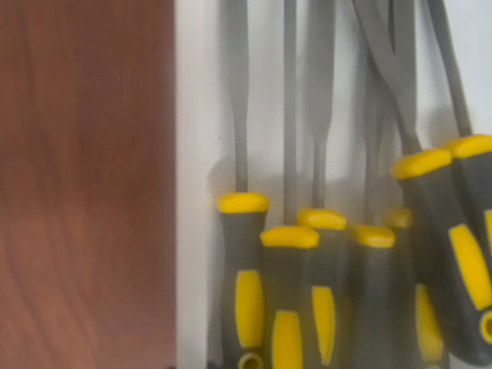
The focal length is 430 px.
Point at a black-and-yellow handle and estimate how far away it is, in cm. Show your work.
Location: (290, 242)
Edges: (263, 343), (318, 342)
Apparent span = sqrt((318 - 263)^2 + (343 - 342)^2) = 55 px
Physical span ≈ 1.5 cm
Depth = focal length * physical span / apparent span = 430 * 1.5 / 55 = 11.7 cm
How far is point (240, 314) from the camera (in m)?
0.131
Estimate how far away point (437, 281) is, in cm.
13.0
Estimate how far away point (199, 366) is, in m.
0.076
